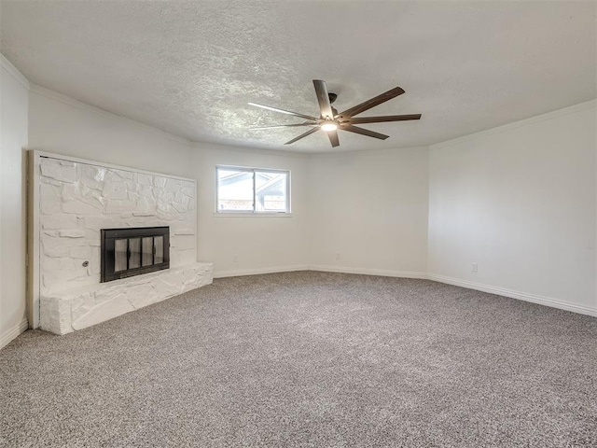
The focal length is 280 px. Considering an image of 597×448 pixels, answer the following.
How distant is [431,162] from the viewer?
4965mm

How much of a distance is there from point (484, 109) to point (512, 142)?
3.09 ft

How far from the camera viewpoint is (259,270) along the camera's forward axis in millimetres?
5348

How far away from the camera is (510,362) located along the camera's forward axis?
211cm

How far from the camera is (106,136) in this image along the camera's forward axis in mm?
3422

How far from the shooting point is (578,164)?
10.6 ft

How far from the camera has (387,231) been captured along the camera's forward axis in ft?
17.3

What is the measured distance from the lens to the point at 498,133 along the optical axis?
3.97m

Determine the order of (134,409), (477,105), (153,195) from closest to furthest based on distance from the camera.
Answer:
(134,409) → (477,105) → (153,195)

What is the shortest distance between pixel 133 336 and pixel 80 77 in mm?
2443

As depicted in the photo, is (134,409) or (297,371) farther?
(297,371)

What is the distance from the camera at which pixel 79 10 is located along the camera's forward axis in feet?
5.67

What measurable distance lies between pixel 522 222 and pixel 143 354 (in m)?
4.66

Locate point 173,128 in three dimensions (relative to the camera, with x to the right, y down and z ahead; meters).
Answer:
(-1.81, -1.39, 4.03)

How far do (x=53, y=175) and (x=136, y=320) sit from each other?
1716 mm

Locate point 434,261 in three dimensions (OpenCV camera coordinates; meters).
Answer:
(2.41, 0.67, 4.93)

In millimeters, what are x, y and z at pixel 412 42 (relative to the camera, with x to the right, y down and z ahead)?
(831, -1319, 2016)

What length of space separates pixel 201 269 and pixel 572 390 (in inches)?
166

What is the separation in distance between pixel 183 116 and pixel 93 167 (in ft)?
3.92

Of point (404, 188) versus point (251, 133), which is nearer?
point (251, 133)

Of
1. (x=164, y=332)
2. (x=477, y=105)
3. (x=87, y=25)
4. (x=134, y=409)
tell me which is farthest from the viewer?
(x=477, y=105)

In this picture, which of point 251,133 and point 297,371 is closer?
point 297,371

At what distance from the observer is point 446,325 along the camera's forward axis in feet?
9.37
